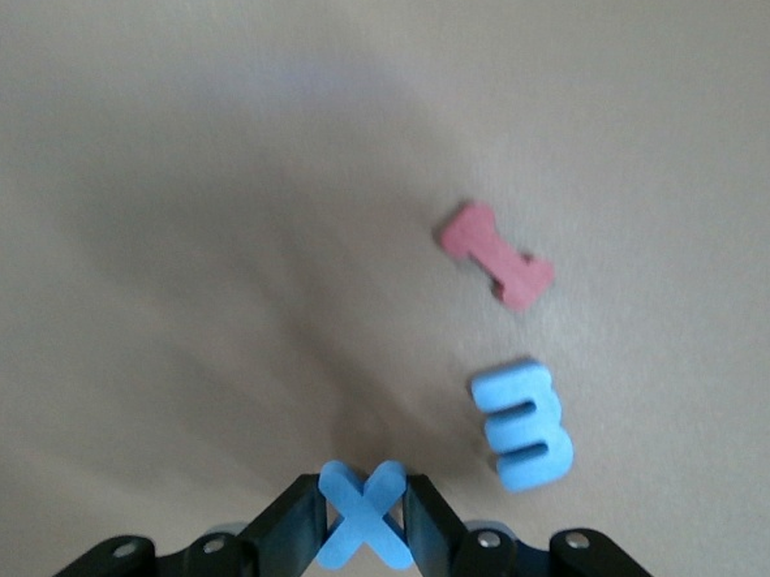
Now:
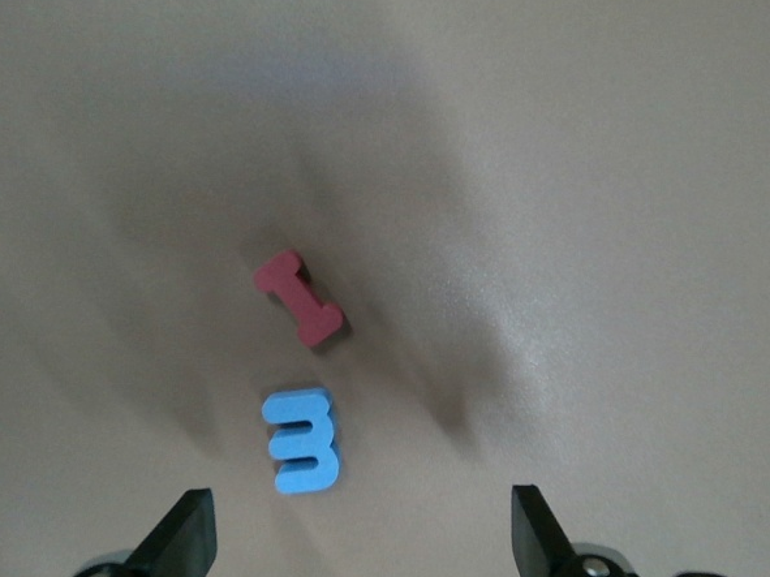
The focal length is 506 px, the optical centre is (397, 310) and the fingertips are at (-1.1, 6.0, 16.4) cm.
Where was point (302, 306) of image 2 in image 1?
[506, 265]
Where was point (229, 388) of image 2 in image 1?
[420, 385]
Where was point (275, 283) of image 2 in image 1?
[471, 241]
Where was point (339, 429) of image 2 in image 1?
[563, 404]
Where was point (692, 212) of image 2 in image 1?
out of view
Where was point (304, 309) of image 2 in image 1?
[508, 268]
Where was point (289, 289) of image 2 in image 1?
[488, 247]
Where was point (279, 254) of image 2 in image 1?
[469, 208]
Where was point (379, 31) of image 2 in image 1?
out of view
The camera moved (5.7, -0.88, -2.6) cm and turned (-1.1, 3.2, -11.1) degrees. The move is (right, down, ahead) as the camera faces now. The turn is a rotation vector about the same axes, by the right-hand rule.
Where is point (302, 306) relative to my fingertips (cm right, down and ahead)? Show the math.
Match in image 1: (506, 265)
Lens distortion: small
Without the rotation = (506, 265) rotated by (1.1, -3.2, 11.1) degrees = (485, 275)
Shift in x = 485 - 302 = 183 px
Pixels from centre = 485 - 397 = 88 px
Depth = (focal length * move right - pixels from centre * move ahead) / shift = (506 * 5.7 - 88 * (-2.6)) / 183 = (2884.2 - (-228.8)) / 183 = 3113 / 183 = 17.0 cm
Right of the camera = (x - centre x) * depth / focal length = (302 - 397) * 17.0 / 506 = -3.2 cm
Down from the camera = (y - centre y) * depth / focal length = (306 - 310) * 17.0 / 506 = -0.1 cm
From the fingertips = (right, down, depth) - fingertips = (-3.2, -0.1, 17.0) - (-1.1, 6.0, 16.4) = (-2.1, -6.1, 0.6) cm
Would the fingertips close on that exact spot? no
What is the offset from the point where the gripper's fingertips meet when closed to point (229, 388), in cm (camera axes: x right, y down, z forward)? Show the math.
Match in image 1: (420, 385)
Lens distortion: small
Without the rotation = (420, 385) rotated by (1.1, -3.2, 11.1) degrees = (378, 375)
Shift in x = 378 - 229 = 149 px
Pixels from centre = 378 - 397 = -19 px
Depth = (focal length * move right - pixels from centre * move ahead) / shift = (506 * 5.7 - (-19) * (-2.6)) / 149 = (2884.2 - 49.4) / 149 = 2834.8 / 149 = 19.0 cm
Right of the camera = (x - centre x) * depth / focal length = (229 - 397) * 19.0 / 506 = -6.3 cm
Down from the camera = (y - centre y) * depth / focal length = (388 - 310) * 19.0 / 506 = 2.9 cm
From the fingertips = (right, down, depth) - fingertips = (-6.3, 2.9, 19.0) - (-1.1, 6.0, 16.4) = (-5.2, -3.1, 2.6) cm
Would the fingertips close on that exact spot? no
